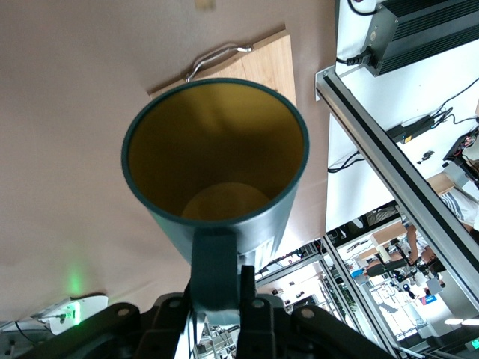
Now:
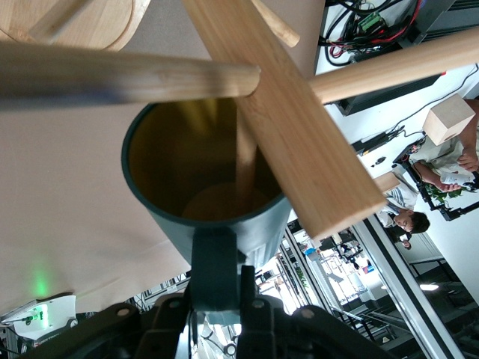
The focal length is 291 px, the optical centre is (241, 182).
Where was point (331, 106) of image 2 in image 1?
[360, 69]
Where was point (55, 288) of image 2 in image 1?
[87, 287]
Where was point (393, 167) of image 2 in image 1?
[444, 166]
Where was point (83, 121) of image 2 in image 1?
[94, 66]
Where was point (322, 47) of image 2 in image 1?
out of view
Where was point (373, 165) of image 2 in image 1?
[419, 162]
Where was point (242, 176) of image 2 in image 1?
moved
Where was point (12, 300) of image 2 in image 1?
[47, 293]
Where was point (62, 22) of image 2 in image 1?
out of view
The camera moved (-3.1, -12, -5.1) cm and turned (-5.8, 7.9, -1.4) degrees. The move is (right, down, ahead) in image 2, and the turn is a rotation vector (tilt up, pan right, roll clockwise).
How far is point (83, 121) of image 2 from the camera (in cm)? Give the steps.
In image 1: (94, 66)
Lens distortion: small
Corrected for the turn = (94, 66) rotated by (5.8, -7.9, 1.4) degrees = (34, 13)
Disparity in y = 13 − 121 = -108 px
Pixels from centre = 13 − 182 = -169 px
Depth = (focal length × move down − pixels from centre × move ahead) ÷ disparity = (291 × (-12) − (-169) × (-5.1)) ÷ (-108) = (-3492 − 861.9) ÷ (-108) = -4353.9 ÷ (-108) = 40.3 cm
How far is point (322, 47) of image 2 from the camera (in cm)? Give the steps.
In image 1: out of view, so can't triangulate
Depth by eye ≈ 49.0 cm
